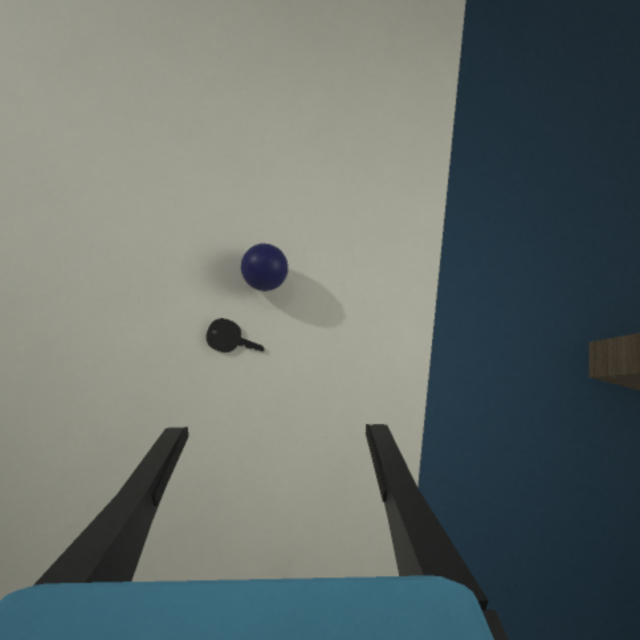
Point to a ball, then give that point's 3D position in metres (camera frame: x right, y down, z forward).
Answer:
(264, 266), at (-0.044, -0.041, 0.297)

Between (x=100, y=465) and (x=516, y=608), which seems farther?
(x=516, y=608)

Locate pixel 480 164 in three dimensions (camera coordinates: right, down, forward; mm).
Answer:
(545, -525, 1318)

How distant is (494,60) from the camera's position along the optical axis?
1.459m

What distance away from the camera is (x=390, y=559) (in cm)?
31.0

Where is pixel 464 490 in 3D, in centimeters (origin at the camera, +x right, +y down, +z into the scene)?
(39.6, 47.2, 102.4)

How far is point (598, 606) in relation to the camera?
1.060 metres

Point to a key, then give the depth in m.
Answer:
(228, 337), 0.311 m

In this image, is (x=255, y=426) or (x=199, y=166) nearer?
(x=255, y=426)

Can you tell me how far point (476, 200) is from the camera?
127.6cm

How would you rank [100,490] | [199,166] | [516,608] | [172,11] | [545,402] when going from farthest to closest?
[545,402]
[516,608]
[172,11]
[199,166]
[100,490]

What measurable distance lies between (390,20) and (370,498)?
0.521 m

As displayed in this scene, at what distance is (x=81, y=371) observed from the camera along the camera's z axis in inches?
10.90

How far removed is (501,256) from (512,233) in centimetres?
10.1

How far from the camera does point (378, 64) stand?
17.04 inches

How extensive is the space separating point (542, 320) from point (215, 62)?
4.014 feet

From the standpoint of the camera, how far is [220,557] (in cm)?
27.4

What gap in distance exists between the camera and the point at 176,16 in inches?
14.66

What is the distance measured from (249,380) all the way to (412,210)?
244 millimetres
